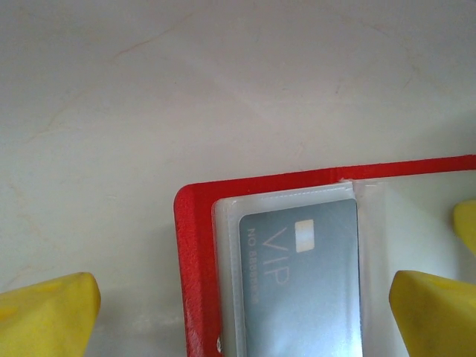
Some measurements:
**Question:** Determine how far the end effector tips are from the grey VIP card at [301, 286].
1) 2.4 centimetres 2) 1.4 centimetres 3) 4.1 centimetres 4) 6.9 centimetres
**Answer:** 1) 2.4 centimetres

